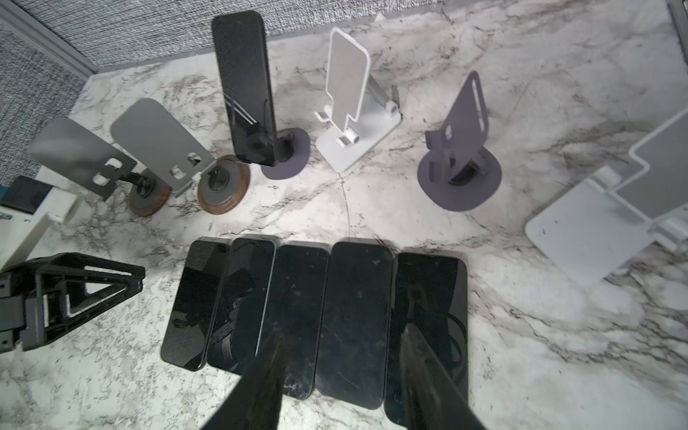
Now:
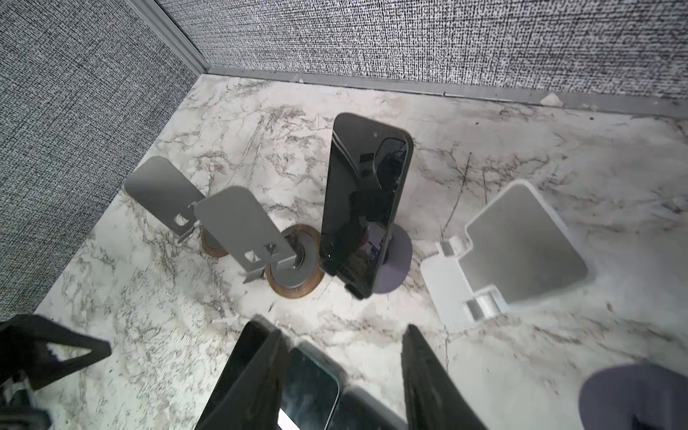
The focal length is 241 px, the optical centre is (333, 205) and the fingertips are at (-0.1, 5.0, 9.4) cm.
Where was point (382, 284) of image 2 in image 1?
[293, 169]
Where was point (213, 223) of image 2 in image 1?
[131, 143]
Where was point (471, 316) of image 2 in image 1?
[343, 144]
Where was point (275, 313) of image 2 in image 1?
[215, 229]
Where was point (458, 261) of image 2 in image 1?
[331, 119]
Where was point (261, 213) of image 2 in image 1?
[174, 123]
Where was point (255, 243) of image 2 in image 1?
[177, 158]
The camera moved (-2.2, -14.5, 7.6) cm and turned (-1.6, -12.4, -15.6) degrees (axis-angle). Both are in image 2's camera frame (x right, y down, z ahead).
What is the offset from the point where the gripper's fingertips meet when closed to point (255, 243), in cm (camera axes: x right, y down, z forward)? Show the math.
Match in image 1: (177, 158)
Lens distortion: small
With the camera's turn undone = (177, 158) rotated by (1.6, 12.4, 15.6) degrees = (258, 126)
Shift in y = 126 - 243 = -117 px
Pixels from centre = 126 - 205 = -79 px
Depth = (focal length * move down - pixels from centre * move ahead) / shift = (241 * (-14.5) - (-79) * 7.6) / (-117) = (-3494.5 - (-600.4)) / (-117) = -2894.1 / (-117) = 24.7 cm
Right of the camera ≈ -8.0 cm
Down from the camera ≈ 3.6 cm
Offset = (right, down, depth) - fingertips = (-8.0, 3.6, 24.7) - (-0.1, 5.0, 9.4) = (-7.9, -1.4, 15.3) cm
Between the fingers? no
